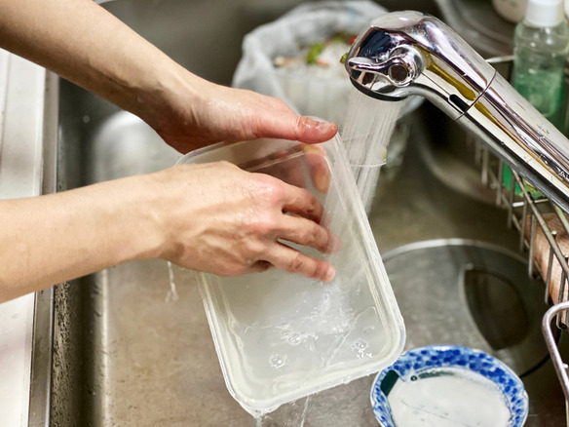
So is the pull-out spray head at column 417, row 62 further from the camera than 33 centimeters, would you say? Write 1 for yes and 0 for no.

1

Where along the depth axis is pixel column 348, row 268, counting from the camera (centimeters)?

Its depth is about 93.8 centimeters.

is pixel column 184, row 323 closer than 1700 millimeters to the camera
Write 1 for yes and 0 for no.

1

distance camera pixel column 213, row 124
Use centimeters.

It's 98.2 centimeters away.

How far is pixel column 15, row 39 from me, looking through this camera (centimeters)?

The camera is 98.0 centimeters from pixel column 15, row 39.

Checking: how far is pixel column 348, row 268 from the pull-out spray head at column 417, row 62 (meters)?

Just about 0.217 meters.

